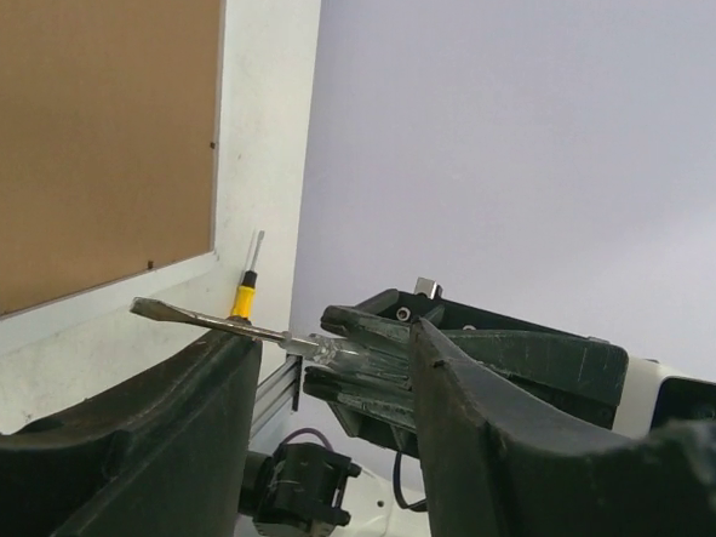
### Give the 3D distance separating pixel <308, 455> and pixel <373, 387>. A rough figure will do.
38 cm.

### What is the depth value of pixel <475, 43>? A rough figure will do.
73 cm.

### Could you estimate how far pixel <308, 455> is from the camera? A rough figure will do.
52 cm.

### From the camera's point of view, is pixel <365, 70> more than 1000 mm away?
No.

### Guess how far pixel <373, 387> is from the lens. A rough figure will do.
17 cm.

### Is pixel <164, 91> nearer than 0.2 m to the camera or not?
No.

